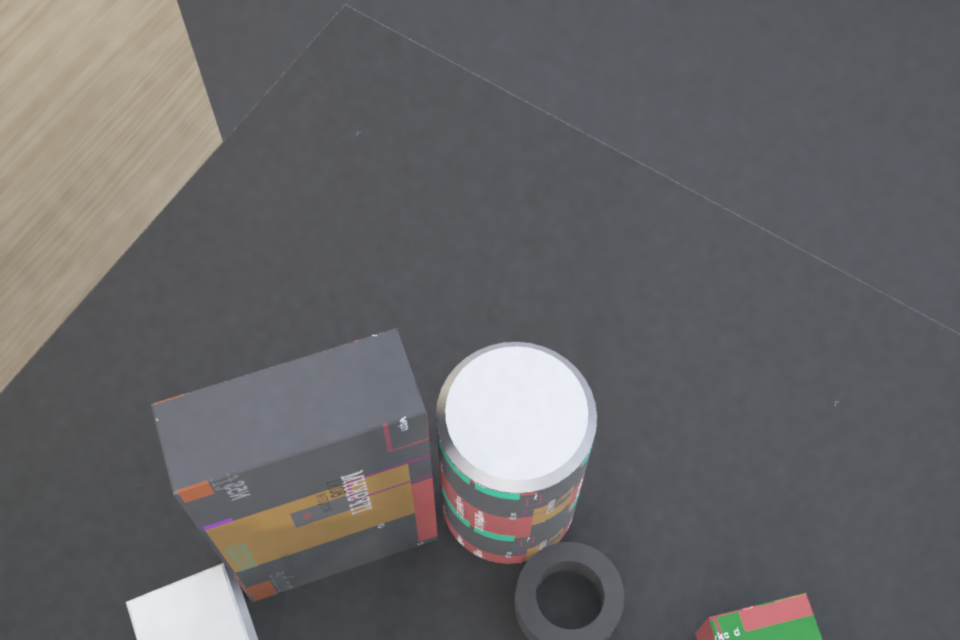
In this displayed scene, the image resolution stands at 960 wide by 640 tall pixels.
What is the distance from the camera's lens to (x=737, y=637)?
54.2 centimetres

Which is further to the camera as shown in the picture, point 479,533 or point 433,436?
point 433,436

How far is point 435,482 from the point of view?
611 millimetres

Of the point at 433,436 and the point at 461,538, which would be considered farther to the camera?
the point at 433,436

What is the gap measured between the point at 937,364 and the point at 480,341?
24.0cm

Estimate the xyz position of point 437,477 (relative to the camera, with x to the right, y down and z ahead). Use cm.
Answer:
(-2.1, 7.9, 61.2)

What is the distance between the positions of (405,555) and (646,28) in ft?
4.16

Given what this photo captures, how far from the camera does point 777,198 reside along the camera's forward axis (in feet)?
5.25

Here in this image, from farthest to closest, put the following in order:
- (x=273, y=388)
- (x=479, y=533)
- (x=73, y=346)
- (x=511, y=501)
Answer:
(x=73, y=346) > (x=479, y=533) > (x=511, y=501) > (x=273, y=388)

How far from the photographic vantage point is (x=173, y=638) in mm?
532

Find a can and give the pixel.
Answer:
(513,449)

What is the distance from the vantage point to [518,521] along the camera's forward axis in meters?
0.52

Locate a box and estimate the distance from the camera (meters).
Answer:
(305, 464), 0.446 meters

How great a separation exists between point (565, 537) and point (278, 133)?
28.4cm

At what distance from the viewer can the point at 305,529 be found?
513 mm

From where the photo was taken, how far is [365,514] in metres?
0.52

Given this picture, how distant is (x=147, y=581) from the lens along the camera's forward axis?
23.15 inches

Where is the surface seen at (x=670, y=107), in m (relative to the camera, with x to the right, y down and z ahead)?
(0.259, -0.289, 1.659)

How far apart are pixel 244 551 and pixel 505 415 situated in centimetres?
12.5
